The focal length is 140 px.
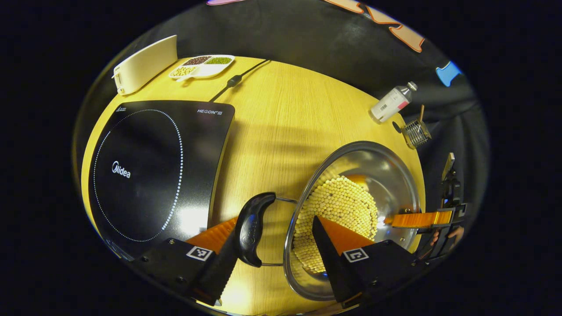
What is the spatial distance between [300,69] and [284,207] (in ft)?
1.411

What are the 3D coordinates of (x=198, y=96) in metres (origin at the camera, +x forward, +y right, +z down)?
(0.215, -0.164, -0.144)

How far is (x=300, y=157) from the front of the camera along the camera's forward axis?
0.721ft

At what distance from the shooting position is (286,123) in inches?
9.46

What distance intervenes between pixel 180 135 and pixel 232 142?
0.082 meters

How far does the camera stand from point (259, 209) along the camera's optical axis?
0.350 ft

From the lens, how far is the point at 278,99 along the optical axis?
0.861ft

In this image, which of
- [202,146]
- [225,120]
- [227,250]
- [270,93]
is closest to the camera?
[227,250]

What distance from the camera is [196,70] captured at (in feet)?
0.745

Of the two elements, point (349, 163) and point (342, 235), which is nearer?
point (342, 235)

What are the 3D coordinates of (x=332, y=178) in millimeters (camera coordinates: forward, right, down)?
(202, 77, 31)

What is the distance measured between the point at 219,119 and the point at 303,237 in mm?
201

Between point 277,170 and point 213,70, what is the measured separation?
310 millimetres

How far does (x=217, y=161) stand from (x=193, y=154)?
2.9 cm

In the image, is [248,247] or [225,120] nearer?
[248,247]

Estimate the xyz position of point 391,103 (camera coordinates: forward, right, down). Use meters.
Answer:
(0.252, 0.288, -0.169)

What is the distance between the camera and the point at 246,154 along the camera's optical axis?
7.77 inches

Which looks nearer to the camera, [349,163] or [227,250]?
[227,250]

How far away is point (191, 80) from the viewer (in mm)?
228

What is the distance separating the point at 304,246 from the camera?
0.150 meters

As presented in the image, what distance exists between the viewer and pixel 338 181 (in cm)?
20.3

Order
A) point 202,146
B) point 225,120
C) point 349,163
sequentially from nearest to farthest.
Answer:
point 202,146 → point 225,120 → point 349,163

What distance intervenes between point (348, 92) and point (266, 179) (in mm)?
392
